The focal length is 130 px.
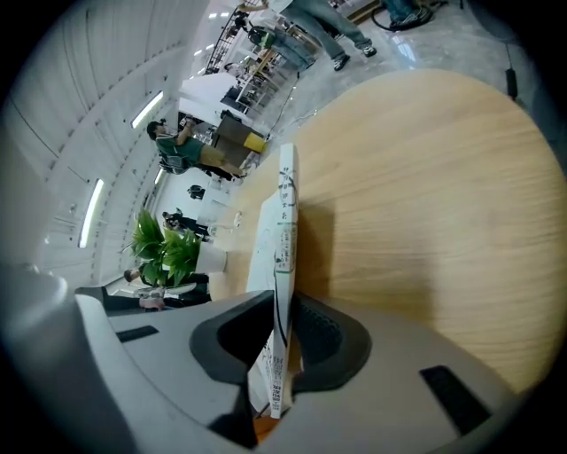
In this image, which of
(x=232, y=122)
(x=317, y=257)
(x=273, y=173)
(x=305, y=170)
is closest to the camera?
(x=317, y=257)

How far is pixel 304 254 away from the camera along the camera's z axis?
15.4 centimetres

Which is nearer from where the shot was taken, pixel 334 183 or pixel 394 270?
pixel 394 270

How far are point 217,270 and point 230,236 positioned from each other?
123mm

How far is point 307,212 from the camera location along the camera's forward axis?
6.48 inches

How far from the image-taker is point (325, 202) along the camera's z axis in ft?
0.477

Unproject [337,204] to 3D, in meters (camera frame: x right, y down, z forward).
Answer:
(0.056, -0.020, 0.133)

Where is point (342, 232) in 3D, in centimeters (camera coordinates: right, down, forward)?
(5.6, 0.8, 12.1)

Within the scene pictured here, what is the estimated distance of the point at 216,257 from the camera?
391 mm

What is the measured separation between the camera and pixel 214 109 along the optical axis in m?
3.147

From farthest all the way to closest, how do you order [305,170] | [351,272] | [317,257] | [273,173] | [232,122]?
[232,122] → [273,173] → [305,170] → [317,257] → [351,272]

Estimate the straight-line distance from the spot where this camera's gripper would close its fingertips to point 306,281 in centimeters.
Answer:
4.9

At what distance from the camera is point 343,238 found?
119 millimetres

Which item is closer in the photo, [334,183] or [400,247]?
[400,247]

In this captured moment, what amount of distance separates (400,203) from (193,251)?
0.440 meters

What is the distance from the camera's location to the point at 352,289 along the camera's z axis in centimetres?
9.9

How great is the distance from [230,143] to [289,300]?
7.109ft

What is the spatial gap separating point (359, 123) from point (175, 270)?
49.4cm

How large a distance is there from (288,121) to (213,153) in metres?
1.063

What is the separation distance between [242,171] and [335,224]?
2.045 metres

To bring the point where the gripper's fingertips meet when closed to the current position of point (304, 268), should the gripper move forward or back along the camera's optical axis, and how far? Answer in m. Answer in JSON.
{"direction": "forward", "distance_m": 0.042}

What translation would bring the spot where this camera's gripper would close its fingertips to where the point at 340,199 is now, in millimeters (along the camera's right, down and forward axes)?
(66, -78, 24)

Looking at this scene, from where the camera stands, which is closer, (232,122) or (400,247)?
(400,247)

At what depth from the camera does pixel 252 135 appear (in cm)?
164.9

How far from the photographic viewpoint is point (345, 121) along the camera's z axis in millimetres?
143

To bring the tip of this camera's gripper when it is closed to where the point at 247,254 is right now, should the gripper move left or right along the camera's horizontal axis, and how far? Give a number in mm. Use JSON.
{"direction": "left", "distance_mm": 75}

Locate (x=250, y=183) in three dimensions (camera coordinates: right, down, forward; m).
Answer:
(-0.103, -0.124, 0.400)
